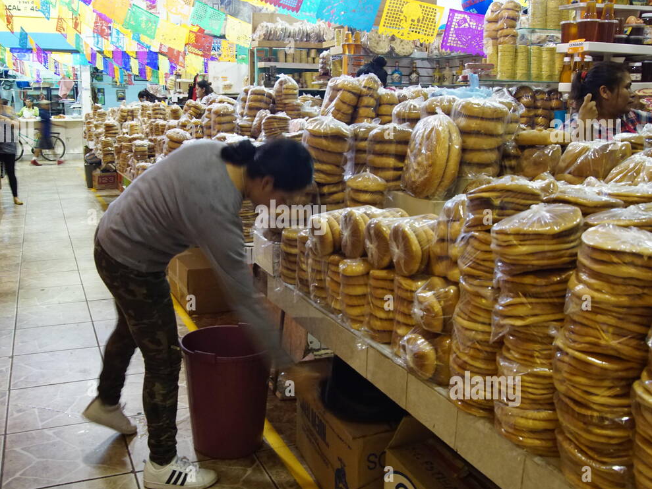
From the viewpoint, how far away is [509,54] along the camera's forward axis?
596 cm

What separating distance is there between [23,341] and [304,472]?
261 cm

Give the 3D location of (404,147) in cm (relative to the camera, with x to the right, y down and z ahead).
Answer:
(38, -47, 297)

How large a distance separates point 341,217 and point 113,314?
3.17 metres

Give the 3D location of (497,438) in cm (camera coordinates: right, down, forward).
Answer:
(45, 51, 161)

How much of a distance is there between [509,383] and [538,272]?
0.29m

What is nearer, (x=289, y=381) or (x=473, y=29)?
(x=289, y=381)

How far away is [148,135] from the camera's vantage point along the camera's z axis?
8.24 m

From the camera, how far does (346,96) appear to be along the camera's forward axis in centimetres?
357

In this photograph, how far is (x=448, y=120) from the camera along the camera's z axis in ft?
8.81

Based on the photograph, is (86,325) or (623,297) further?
(86,325)

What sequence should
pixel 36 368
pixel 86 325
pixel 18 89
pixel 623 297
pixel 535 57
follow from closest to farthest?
pixel 623 297, pixel 36 368, pixel 86 325, pixel 535 57, pixel 18 89

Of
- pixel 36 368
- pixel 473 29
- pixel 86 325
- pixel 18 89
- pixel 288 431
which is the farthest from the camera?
pixel 18 89

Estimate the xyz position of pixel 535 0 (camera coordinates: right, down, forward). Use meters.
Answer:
(2.01, -2.35, 6.01)

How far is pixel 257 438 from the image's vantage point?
9.96ft

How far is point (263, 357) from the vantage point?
2.79 metres

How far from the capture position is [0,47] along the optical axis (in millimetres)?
20347

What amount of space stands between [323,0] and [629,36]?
10.9ft

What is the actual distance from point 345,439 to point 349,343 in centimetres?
40

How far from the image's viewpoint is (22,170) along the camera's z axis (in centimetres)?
1566

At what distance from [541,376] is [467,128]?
4.61 feet

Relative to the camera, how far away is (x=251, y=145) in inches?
94.3

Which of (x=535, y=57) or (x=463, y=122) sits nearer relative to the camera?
(x=463, y=122)
